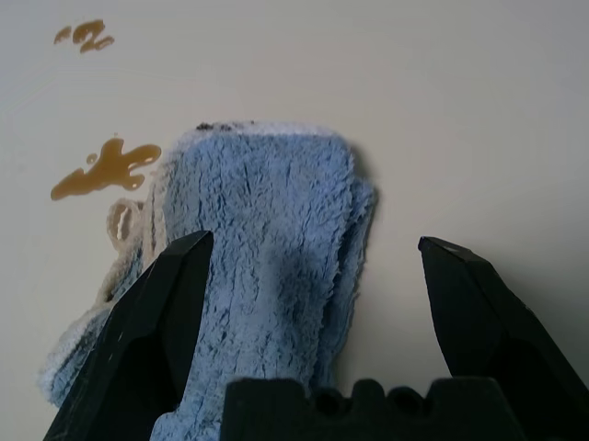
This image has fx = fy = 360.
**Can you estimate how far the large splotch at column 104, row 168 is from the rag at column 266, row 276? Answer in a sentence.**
distance from the rag at column 266, row 276 to the large splotch at column 104, row 168 is roughly 14.2 cm

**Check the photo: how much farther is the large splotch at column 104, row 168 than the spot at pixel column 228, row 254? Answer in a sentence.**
With the spot at pixel column 228, row 254 set to zero depth, the large splotch at column 104, row 168 sits at 6.5 cm.

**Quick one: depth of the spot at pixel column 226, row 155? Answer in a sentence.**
From where the picture was taken, the spot at pixel column 226, row 155 is about 17.6 cm away.

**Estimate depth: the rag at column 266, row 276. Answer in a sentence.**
From the look of it, the rag at column 266, row 276 is 16.0 cm from the camera.

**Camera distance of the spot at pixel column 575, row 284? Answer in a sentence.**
The depth of the spot at pixel column 575, row 284 is 13.5 cm.

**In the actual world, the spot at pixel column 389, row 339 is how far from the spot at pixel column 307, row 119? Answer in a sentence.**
From the spot at pixel column 389, row 339 to the spot at pixel column 307, row 119 it is 12.0 cm.

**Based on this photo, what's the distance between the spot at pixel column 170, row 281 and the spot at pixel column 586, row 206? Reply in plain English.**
Straight-line distance, the spot at pixel column 170, row 281 to the spot at pixel column 586, row 206: 15.7 cm.

